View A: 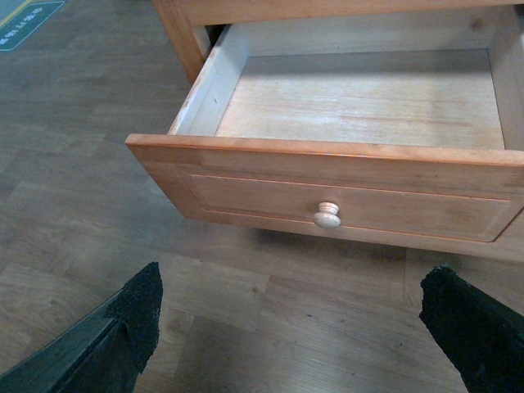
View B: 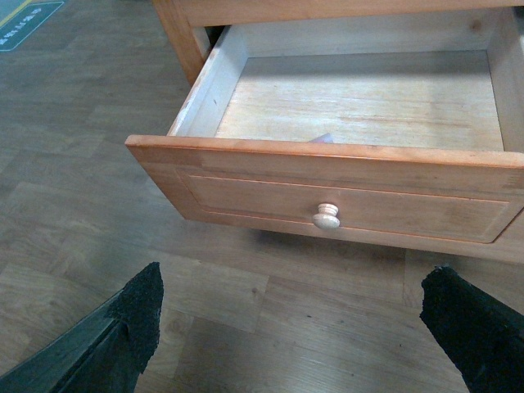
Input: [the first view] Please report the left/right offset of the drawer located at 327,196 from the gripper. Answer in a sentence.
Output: The arm's lateral step to align the jaws with the drawer located at 327,196 is 1.9 inches right.
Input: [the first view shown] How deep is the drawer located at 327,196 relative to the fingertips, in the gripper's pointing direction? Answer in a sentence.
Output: In the gripper's forward direction, the gap from the tips to the drawer located at 327,196 measures 6.8 inches.
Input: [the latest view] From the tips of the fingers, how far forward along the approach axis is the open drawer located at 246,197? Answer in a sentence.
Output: The fingertips would draw level with the open drawer located at 246,197 after a forward move of 8.0 inches.
